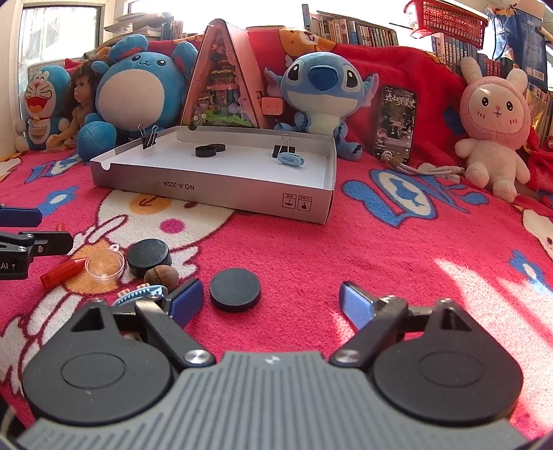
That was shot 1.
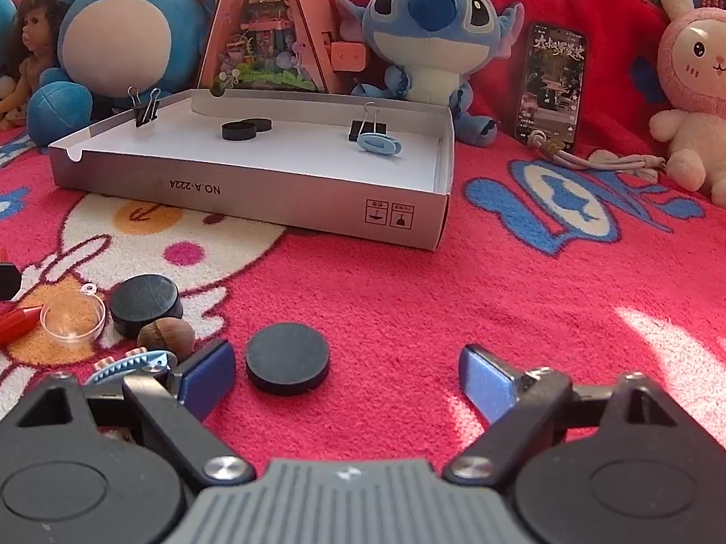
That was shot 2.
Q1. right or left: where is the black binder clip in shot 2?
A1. left

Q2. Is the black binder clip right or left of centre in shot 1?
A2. left

